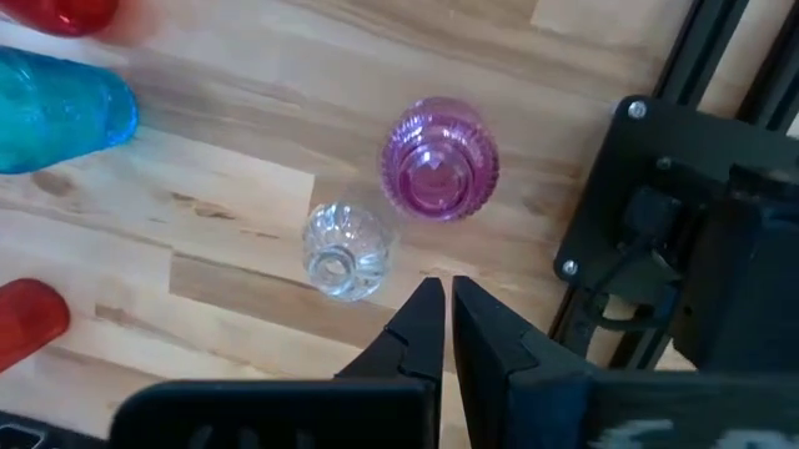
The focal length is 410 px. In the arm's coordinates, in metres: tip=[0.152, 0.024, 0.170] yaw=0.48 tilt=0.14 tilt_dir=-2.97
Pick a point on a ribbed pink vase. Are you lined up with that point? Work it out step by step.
Ribbed pink vase: pixel (440, 160)
Spot straight below the gripper: (456, 218)
Offset right in the image ~ -0.008 m
Offset up in the image ~ 0.024 m
Image right, in the arm's axes = (cos(yaw), sin(yaw)) = (cos(0.48), sin(0.48)) = (0.887, 0.462)
Image up, in the arm's axes = (-sin(yaw), cos(yaw)) = (-0.462, 0.887)
Move = offset right * image right + offset up * image up = -0.008 * (0.887, 0.462) + 0.024 * (-0.462, 0.887) = (-0.018, 0.018) m
New position = tip + move = (0.152, 0.024) + (-0.018, 0.018) = (0.134, 0.042) m
Distance to move = sqrt((-0.018)**2 + 0.018**2) = 0.025 m
Lined up (within 0.02 m)? 0.025 >= 0.02, so no
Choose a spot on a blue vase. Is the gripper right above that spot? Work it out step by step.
Blue vase: pixel (68, 101)
Spot straight below the gripper: (456, 218)
Offset right in the image ~ -0.227 m
Offset up in the image ~ 0.048 m
Image right, in the arm's axes = (cos(yaw), sin(yaw)) = (cos(0.48), sin(0.48)) = (0.887, 0.462)
Image up, in the arm's axes = (-sin(yaw), cos(yaw)) = (-0.462, 0.887)
Move = offset right * image right + offset up * image up = -0.227 * (0.887, 0.462) + 0.048 * (-0.462, 0.887) = (-0.224, -0.062) m
New position = tip + move = (0.152, 0.024) + (-0.224, -0.062) = (-0.072, -0.038) m
Distance to move = sqrt((-0.224)**2 + (-0.062)**2) = 0.232 m
Lined up (within 0.02 m)? 0.232 >= 0.02, so no
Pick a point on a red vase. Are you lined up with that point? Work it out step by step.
Red vase: pixel (34, 312)
Spot straight below the gripper: (456, 218)
Offset right in the image ~ -0.337 m
Offset up in the image ~ -0.115 m
Image right, in the arm's axes = (cos(yaw), sin(yaw)) = (cos(0.48), sin(0.48)) = (0.887, 0.462)
Image up, in the arm's axes = (-sin(yaw), cos(yaw)) = (-0.462, 0.887)
Move = offset right * image right + offset up * image up = -0.337 * (0.887, 0.462) + (-0.115) * (-0.462, 0.887) = (-0.246, -0.258) m
New position = tip + move = (0.152, 0.024) + (-0.246, -0.258) = (-0.094, -0.234) m
Distance to move = sqrt((-0.246)**2 + (-0.258)**2) = 0.356 m
Lined up (within 0.02 m)? 0.356 >= 0.02, so no
